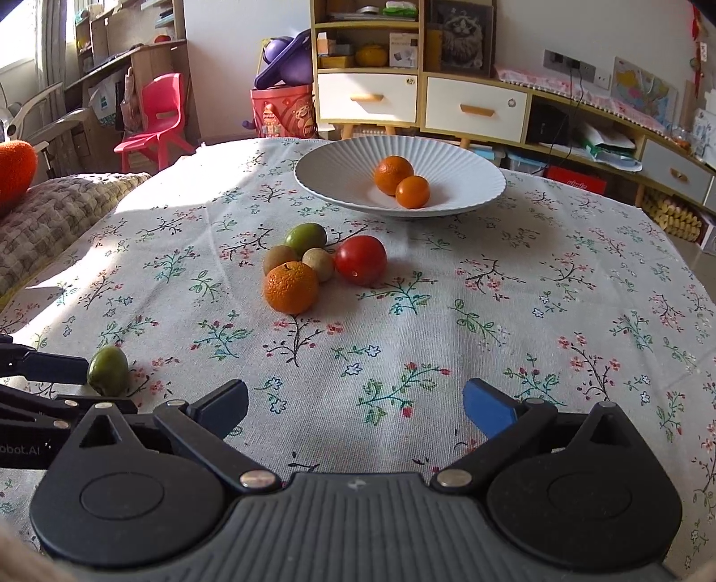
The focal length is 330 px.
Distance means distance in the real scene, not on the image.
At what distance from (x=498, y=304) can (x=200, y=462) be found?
0.214 m

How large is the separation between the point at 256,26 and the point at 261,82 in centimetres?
40.8

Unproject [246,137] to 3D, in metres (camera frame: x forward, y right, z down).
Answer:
(1.478, -0.551, -0.847)

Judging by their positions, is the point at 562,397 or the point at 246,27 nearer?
the point at 562,397

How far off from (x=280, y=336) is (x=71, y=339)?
0.587 feet

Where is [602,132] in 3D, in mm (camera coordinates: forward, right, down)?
(927, 995, -689)

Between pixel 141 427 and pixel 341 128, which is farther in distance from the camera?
pixel 341 128

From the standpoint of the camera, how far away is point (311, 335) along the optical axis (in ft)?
0.672

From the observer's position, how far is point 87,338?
195mm

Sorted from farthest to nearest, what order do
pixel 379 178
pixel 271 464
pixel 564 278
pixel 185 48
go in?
pixel 185 48, pixel 379 178, pixel 564 278, pixel 271 464

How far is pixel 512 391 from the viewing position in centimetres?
16.9

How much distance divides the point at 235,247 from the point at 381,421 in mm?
193

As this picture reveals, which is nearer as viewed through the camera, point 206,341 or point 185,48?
point 206,341

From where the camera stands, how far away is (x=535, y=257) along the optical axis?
268 millimetres

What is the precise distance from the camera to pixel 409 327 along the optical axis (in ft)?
0.672

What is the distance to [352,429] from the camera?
0.510 ft

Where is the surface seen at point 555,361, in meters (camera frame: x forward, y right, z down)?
(0.183, 0.128, 0.037)

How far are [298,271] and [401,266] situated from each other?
3.25 inches

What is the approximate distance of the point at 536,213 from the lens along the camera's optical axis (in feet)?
1.102

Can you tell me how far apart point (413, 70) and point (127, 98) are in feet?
4.246

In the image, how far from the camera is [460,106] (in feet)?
3.194

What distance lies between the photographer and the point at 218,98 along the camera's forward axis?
135.8cm

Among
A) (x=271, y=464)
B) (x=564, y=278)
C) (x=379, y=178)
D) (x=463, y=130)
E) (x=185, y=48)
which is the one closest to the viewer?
(x=271, y=464)
